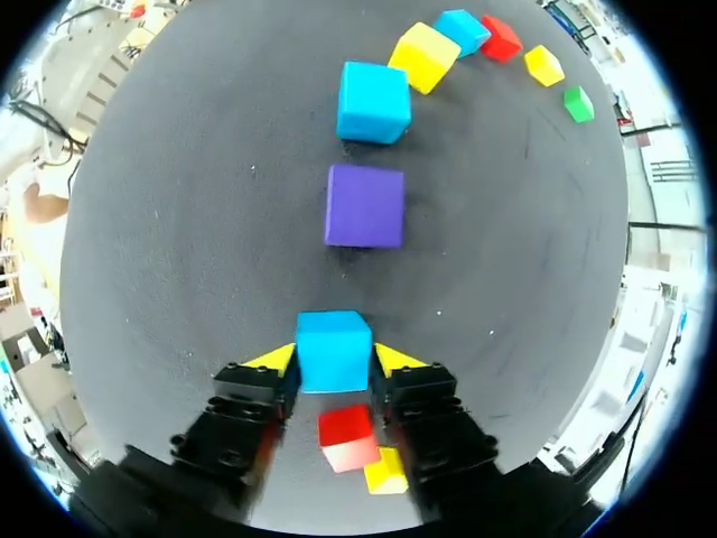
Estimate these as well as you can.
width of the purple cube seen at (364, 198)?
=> 1.1 inches
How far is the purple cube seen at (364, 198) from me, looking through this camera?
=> 3.3 inches
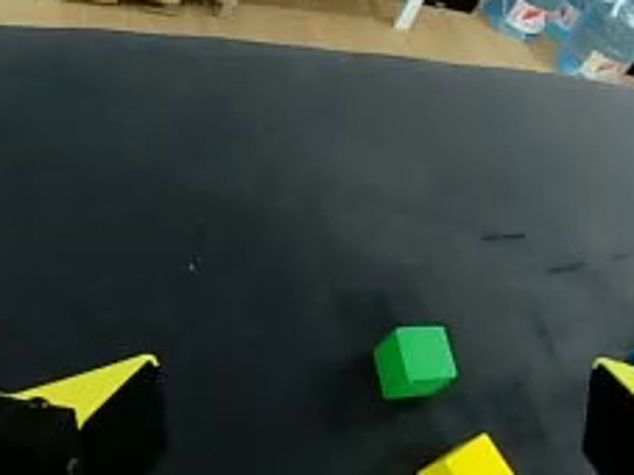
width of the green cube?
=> 1.5 inches
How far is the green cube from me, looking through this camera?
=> 11.2 inches
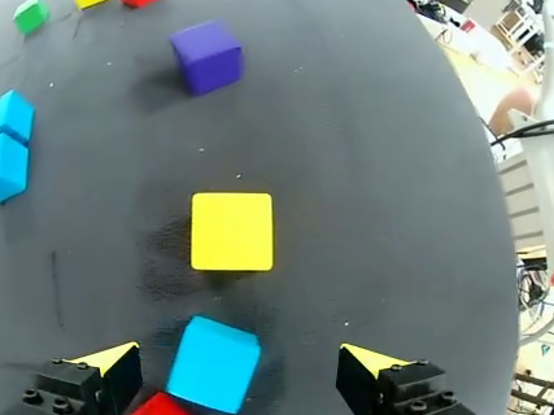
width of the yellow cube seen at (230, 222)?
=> 1.2 inches
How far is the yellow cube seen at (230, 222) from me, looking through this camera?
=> 4.0 inches
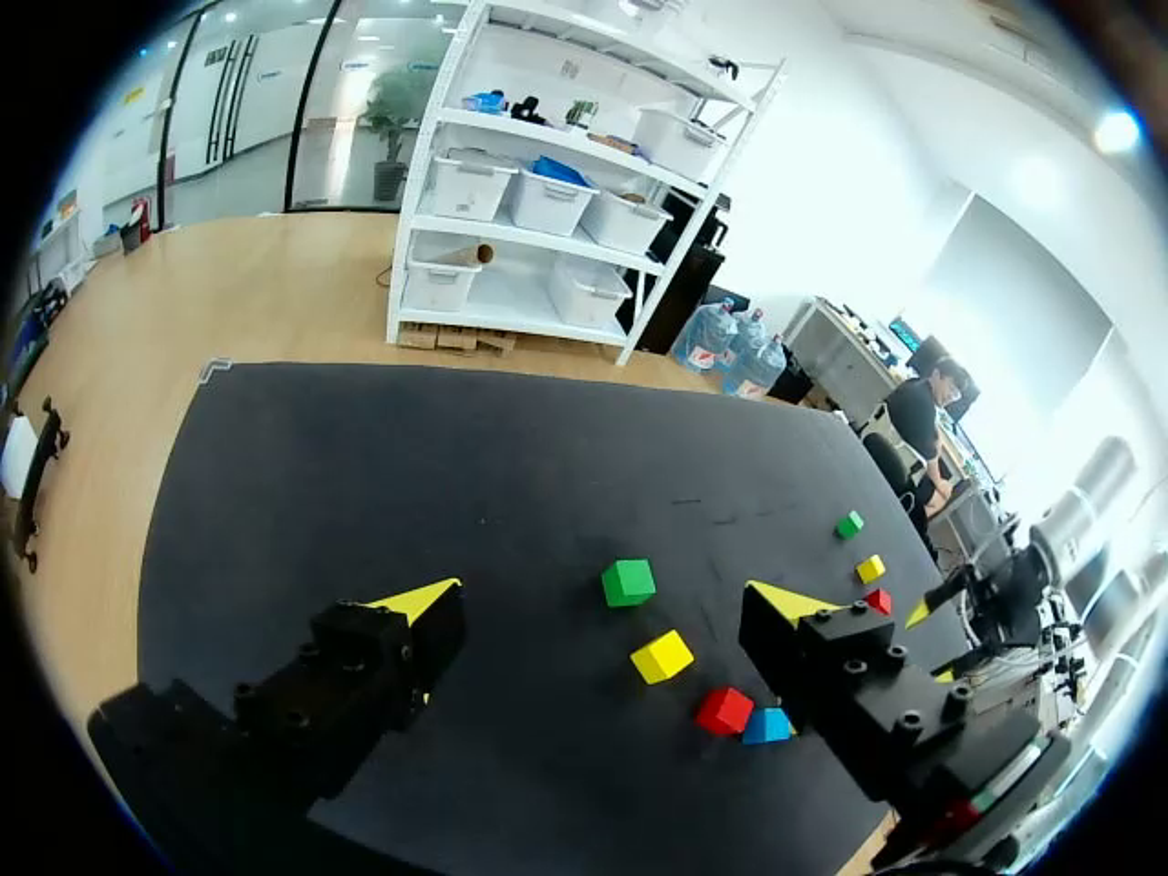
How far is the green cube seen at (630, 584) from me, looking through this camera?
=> 11.2 inches
